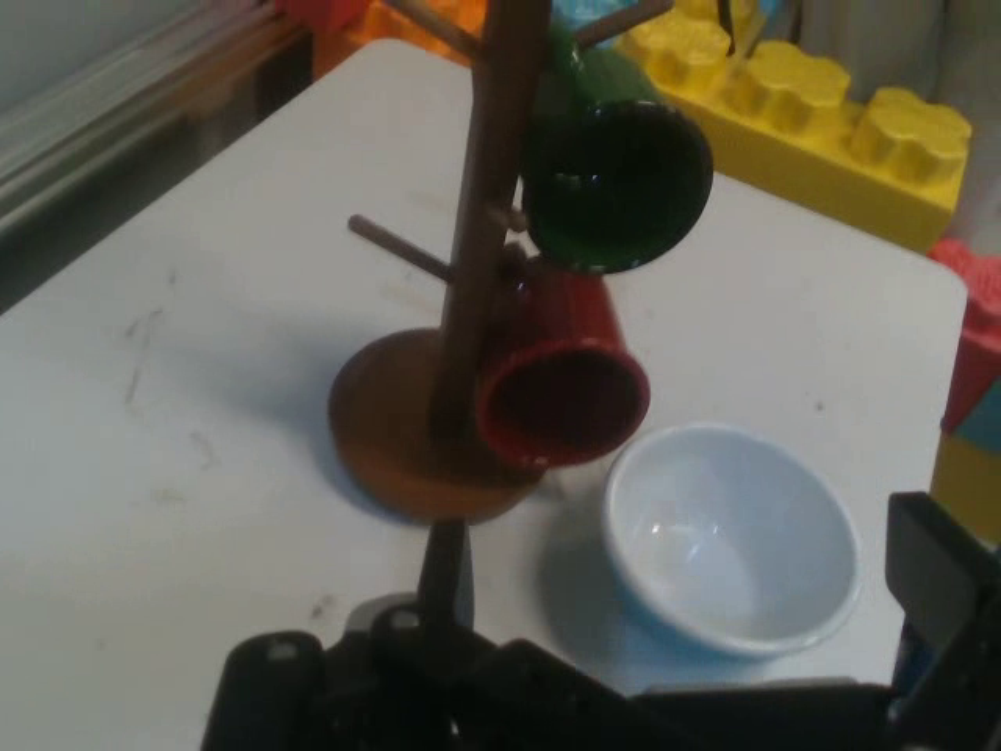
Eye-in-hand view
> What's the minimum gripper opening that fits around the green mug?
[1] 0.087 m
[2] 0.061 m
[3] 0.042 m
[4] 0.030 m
[1]
